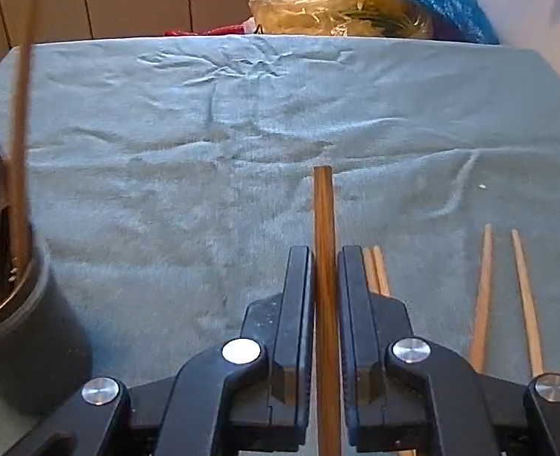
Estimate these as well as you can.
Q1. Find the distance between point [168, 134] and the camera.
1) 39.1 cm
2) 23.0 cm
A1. 1

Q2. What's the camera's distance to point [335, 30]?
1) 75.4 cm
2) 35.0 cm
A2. 1

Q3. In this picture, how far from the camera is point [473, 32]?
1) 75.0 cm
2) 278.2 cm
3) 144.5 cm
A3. 1

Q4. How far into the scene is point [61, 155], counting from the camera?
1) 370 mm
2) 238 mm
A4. 1

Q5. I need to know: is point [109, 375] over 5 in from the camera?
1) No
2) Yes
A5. 2

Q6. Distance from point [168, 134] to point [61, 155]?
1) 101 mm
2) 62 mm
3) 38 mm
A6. 1

